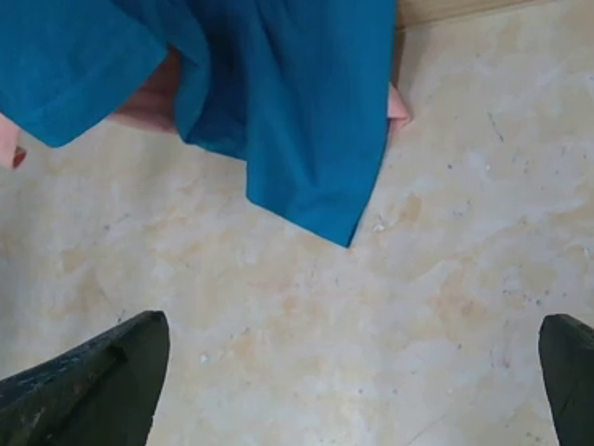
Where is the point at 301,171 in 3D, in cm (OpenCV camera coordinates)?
(0.4, -3.7, 45.4)

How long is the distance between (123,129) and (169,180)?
95mm

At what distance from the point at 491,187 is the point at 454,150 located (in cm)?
3.9

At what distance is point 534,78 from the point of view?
390 millimetres

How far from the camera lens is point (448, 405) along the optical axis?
365 mm

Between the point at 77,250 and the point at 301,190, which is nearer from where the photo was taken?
the point at 301,190

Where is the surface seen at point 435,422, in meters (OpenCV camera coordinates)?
(0.083, 0.120, 0.366)

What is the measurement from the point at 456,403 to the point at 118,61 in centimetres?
26.2

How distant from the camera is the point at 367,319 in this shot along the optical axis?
1.357ft

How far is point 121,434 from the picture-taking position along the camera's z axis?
0.409 feet

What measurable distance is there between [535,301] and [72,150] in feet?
1.623

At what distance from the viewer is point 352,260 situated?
432 millimetres

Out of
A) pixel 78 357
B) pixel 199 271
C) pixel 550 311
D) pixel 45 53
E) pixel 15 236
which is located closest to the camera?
pixel 78 357

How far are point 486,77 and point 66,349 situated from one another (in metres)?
0.430

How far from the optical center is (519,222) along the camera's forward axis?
1.213 feet

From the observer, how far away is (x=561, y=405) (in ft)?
0.413

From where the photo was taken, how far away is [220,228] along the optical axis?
1.683 feet

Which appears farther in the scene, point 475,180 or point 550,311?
point 475,180

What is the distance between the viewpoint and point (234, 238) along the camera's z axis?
1.644ft

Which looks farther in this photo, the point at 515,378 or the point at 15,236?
the point at 15,236

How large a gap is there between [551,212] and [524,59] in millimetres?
108

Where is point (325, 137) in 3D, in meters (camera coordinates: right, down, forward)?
(0.021, -0.061, 0.452)

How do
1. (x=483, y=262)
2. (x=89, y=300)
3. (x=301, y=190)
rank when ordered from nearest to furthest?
(x=483, y=262)
(x=301, y=190)
(x=89, y=300)
